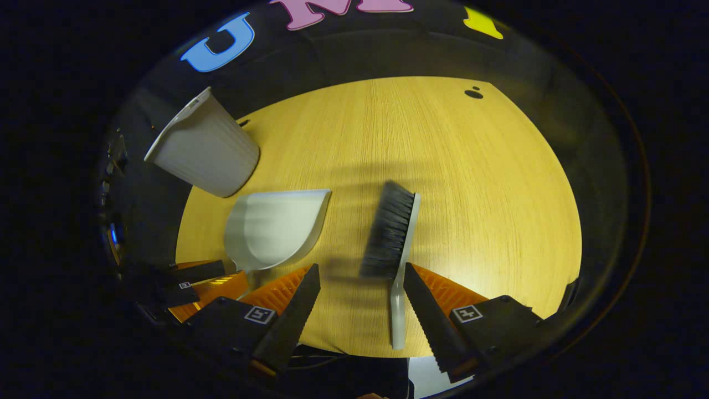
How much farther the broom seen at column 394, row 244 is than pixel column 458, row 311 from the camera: 126 mm.
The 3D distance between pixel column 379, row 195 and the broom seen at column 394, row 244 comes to 81 mm.
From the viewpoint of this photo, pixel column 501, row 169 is 207 mm away.
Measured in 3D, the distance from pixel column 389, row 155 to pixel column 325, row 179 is 110 mm.
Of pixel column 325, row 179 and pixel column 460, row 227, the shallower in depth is pixel column 460, row 227.
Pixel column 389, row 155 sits 265 mm from the camera.
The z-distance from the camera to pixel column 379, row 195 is 242 mm.
